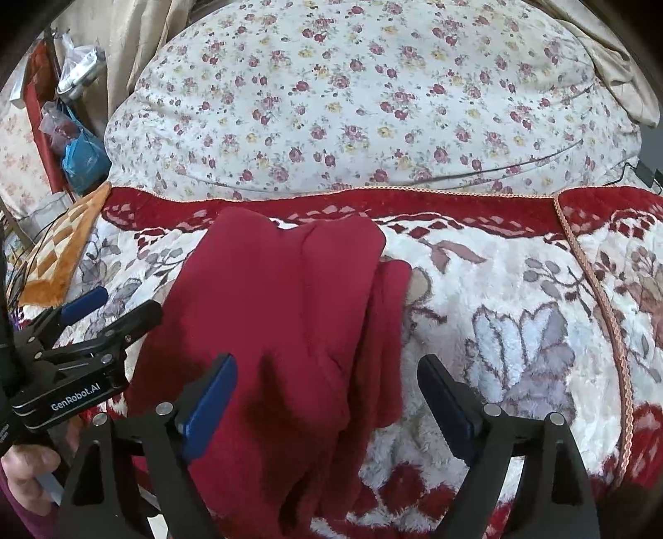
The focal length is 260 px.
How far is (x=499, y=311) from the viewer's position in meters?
0.201

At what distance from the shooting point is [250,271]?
0.185 m

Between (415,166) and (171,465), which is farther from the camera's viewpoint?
(415,166)

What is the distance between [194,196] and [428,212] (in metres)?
0.504

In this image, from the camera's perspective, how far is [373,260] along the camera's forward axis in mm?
175

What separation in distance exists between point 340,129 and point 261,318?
0.386 m

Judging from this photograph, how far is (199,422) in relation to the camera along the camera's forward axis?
6.8 centimetres

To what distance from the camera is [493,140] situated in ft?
1.082

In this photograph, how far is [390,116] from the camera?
0.367 metres

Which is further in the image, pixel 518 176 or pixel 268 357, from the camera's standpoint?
pixel 518 176

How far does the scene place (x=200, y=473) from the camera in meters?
0.098

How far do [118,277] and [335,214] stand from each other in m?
0.419

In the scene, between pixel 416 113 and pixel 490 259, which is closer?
pixel 490 259

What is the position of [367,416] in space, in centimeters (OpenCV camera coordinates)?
(2.4, 7.8, 13.6)

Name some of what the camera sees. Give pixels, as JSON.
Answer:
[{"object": "cable", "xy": [627, 166]}]

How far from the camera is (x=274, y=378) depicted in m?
0.133

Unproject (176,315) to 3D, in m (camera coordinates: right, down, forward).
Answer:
(-0.121, 0.024, 0.177)

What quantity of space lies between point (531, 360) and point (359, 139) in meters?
0.415
